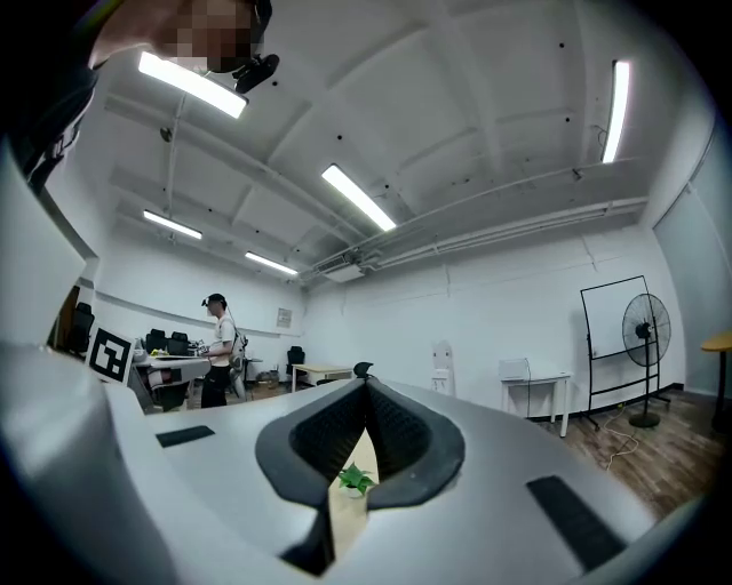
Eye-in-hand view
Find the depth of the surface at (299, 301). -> 5.24 m.
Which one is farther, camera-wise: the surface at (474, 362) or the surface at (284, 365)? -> The surface at (284, 365).
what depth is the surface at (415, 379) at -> 2.73 m.
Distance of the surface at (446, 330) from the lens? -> 2.65 m.
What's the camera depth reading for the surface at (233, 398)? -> 2.53 m.
